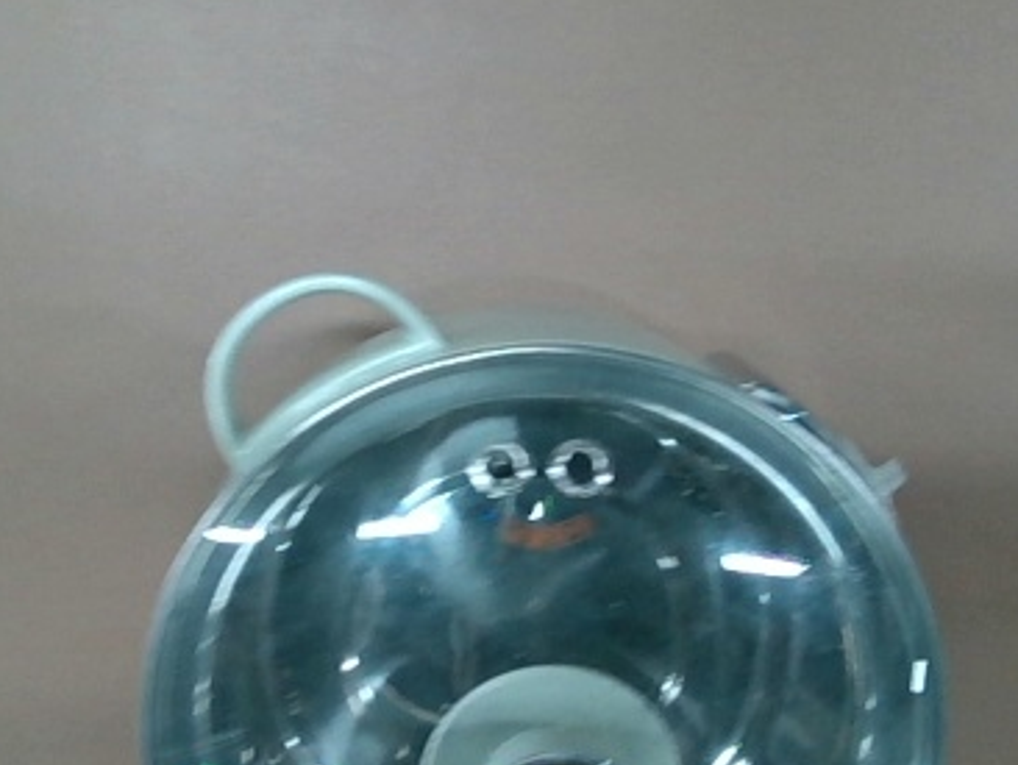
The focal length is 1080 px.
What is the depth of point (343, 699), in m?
0.398
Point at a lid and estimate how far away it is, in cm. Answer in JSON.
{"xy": [543, 599], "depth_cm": 39.6}
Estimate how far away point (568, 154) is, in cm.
41.5
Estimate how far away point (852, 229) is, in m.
0.419
